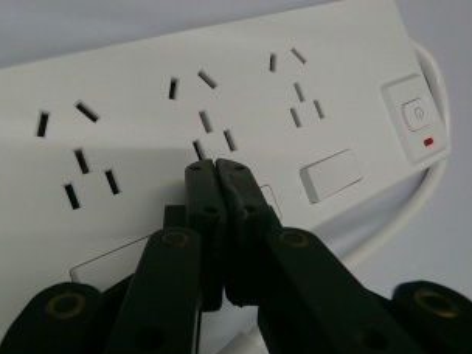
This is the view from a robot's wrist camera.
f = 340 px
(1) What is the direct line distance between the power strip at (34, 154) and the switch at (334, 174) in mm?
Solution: About 108 mm, straight-line.
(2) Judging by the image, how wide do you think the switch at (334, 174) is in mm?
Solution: 13 mm, roughly.
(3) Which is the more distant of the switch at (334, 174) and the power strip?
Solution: That's the switch.
